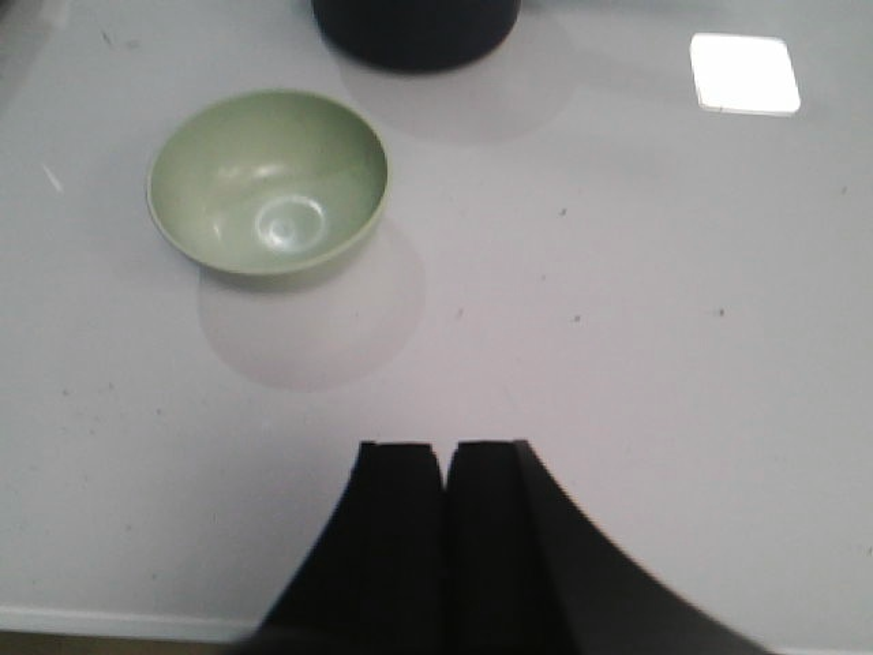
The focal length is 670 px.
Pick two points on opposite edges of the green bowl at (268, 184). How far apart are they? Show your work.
Real span ≈ 13.3 cm
Edge pixels: (148, 182), (386, 182)
Apparent span = 386 - 148 = 238 px
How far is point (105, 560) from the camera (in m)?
0.332
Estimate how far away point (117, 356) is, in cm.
38.2
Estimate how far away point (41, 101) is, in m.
0.468
